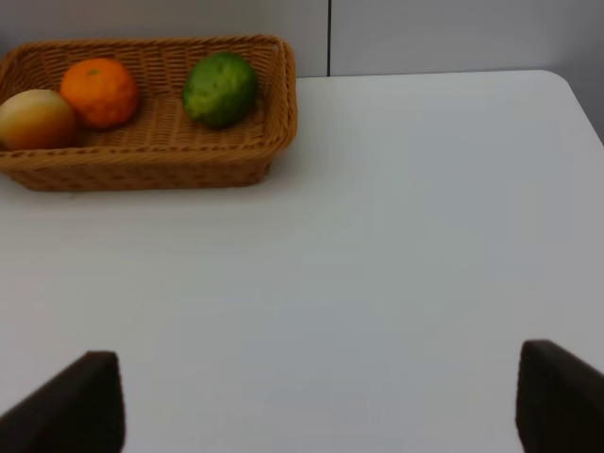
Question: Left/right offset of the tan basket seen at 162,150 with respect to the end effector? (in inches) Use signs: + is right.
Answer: -4.8

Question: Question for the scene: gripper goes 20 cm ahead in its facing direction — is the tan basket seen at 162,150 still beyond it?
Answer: Yes.

